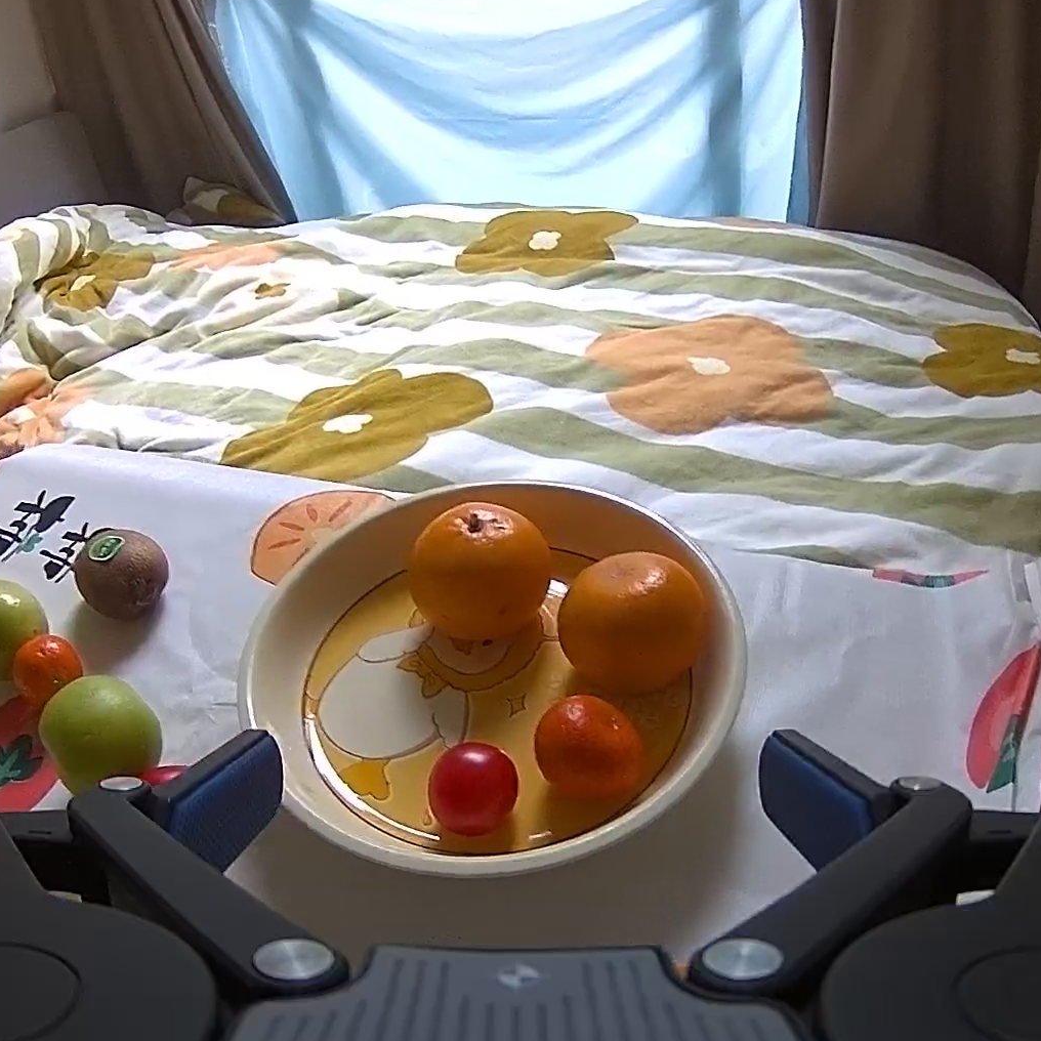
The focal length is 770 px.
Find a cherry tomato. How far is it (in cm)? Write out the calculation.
Location: (471, 786)
Edges: (468, 836), (477, 742)
Span in the image = √((477 - 468)² + (836 - 742)²) = 94 px
True span ≈ 3.3 cm
Distance = focal length · true span / span in the image = 770 · 3.3 / 94 = 27.0 cm
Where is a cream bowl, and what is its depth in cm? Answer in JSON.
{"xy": [290, 604], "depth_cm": 32.5}
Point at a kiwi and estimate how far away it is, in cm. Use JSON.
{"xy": [123, 573], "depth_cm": 35.3}
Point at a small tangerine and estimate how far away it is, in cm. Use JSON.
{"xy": [589, 747], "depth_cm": 25.2}
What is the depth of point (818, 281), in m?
0.98
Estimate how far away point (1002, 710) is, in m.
0.26
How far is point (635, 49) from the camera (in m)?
1.26
